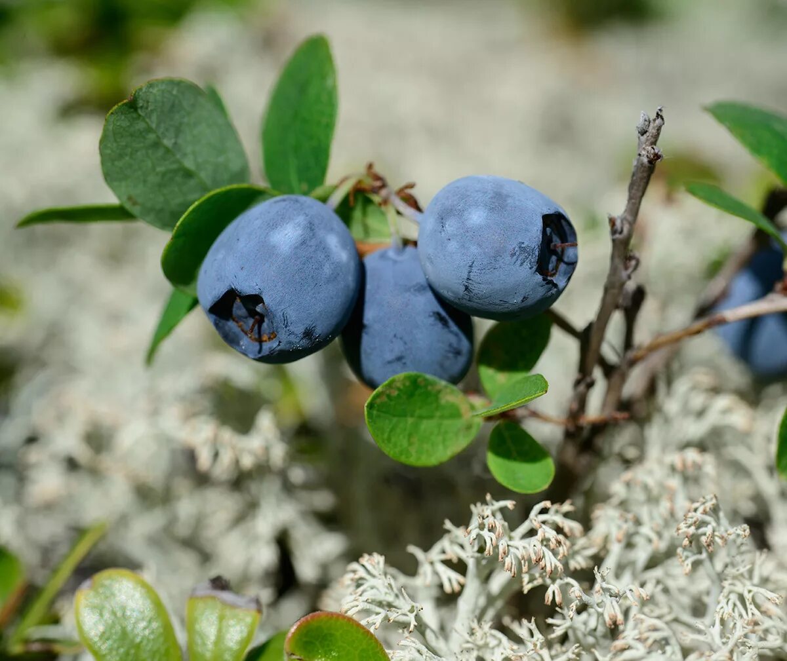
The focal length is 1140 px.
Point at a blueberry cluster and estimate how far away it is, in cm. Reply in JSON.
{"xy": [392, 286], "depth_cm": 7.0}
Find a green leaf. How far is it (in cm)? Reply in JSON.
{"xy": [302, 119], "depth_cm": 7.6}
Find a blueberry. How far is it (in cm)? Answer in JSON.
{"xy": [280, 280], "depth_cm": 6.6}
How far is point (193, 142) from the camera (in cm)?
7.3
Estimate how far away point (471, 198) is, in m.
0.067
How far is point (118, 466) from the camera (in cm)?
9.9
